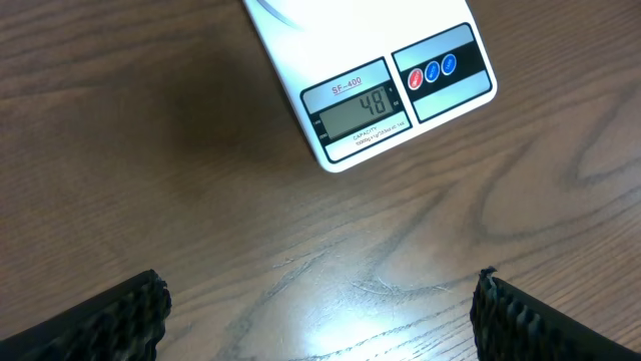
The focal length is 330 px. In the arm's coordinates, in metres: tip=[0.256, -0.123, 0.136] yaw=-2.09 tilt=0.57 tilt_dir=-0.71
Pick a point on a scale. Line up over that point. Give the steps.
Scale: pixel (382, 61)
Going straight down, the gripper lands at: (298, 246)
Offset right in the image ~ 0.057 m
Offset up in the image ~ 0.132 m
Image right, in the arm's axes = (cos(yaw), sin(yaw)) = (cos(-2.09), sin(-2.09)) = (-0.496, -0.868)
Image up, in the arm's axes = (-sin(yaw), cos(yaw)) = (0.868, -0.496)
Move = offset right * image right + offset up * image up = 0.057 * (-0.496, -0.868) + 0.132 * (0.868, -0.496) = (0.086, -0.115) m
New position = tip + move = (0.256, -0.123) + (0.086, -0.115) = (0.342, -0.238) m
Length of the move = sqrt(0.086**2 + (-0.115)**2) = 0.144 m
Already lined up (within 0.02 m)? 0.144 >= 0.02, so no
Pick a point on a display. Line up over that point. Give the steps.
Display: pixel (368, 106)
Going straight down, the gripper lands at: (298, 246)
Offset right in the image ~ 0.047 m
Offset up in the image ~ 0.099 m
Image right, in the arm's axes = (cos(yaw), sin(yaw)) = (cos(-2.09), sin(-2.09)) = (-0.496, -0.868)
Image up, in the arm's axes = (-sin(yaw), cos(yaw)) = (0.868, -0.496)
Move = offset right * image right + offset up * image up = 0.047 * (-0.496, -0.868) + 0.099 * (0.868, -0.496) = (0.063, -0.090) m
New position = tip + move = (0.256, -0.123) + (0.063, -0.090) = (0.319, -0.213) m
Length of the move = sqrt(0.063**2 + (-0.090)**2) = 0.110 m
Already lined up (within 0.02 m)? 0.110 >= 0.02, so no
